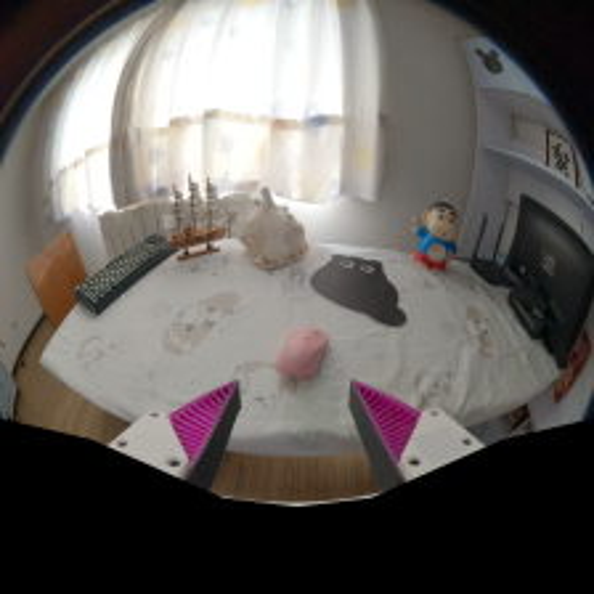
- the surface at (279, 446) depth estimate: 261 millimetres
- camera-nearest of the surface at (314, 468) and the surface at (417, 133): the surface at (417, 133)
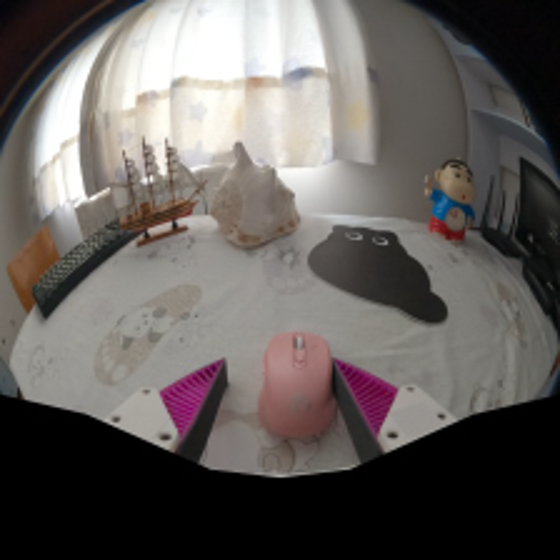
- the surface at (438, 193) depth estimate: 422 millimetres
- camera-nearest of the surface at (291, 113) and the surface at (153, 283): the surface at (153, 283)
